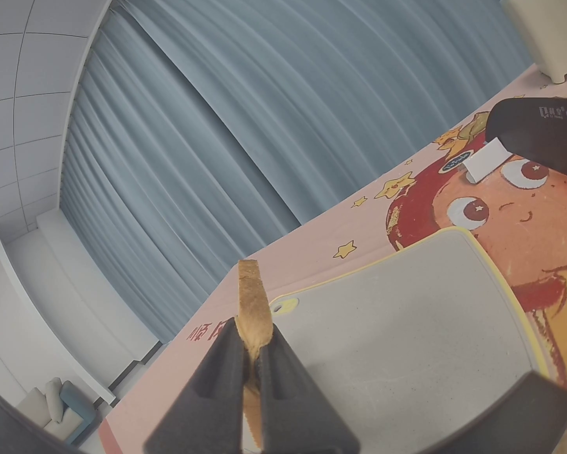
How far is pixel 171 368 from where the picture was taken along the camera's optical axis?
0.921 feet

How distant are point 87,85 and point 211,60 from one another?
1438 millimetres

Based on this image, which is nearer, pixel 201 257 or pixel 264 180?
pixel 264 180

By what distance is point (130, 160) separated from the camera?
1241 millimetres

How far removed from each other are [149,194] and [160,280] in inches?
37.95

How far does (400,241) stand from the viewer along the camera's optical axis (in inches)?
8.67

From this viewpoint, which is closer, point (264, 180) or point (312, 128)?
point (312, 128)

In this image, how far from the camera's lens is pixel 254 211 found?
112.7 cm

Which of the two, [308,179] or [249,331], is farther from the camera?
[308,179]

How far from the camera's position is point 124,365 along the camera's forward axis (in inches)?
87.44

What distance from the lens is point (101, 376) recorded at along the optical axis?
188.8cm

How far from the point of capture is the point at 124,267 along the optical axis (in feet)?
6.556

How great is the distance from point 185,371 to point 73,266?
352.2 centimetres

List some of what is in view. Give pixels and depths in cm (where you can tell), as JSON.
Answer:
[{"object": "toaster", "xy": [559, 22]}, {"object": "board", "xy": [409, 339], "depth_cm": 12.1}, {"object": "knife", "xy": [550, 135]}, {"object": "bread", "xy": [252, 294], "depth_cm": 9.1}]

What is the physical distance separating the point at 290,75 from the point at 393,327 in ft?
3.276

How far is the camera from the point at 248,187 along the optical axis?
1067 millimetres

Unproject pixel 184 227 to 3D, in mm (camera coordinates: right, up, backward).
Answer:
(-719, -13, -1369)

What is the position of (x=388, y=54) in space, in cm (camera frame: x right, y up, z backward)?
(46.9, 70.3, -64.7)
